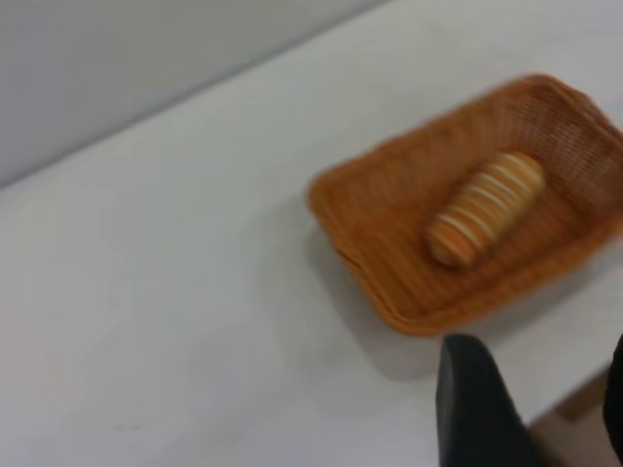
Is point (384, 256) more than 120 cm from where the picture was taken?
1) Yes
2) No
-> 2) No
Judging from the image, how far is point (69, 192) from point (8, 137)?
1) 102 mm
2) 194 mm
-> 1) 102 mm
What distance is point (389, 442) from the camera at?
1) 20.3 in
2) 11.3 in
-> 1) 20.3 in
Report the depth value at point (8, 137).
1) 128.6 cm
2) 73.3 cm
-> 2) 73.3 cm
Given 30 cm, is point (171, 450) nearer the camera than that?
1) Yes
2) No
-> 2) No
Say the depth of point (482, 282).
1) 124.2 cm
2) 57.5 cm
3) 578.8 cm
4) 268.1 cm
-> 2) 57.5 cm
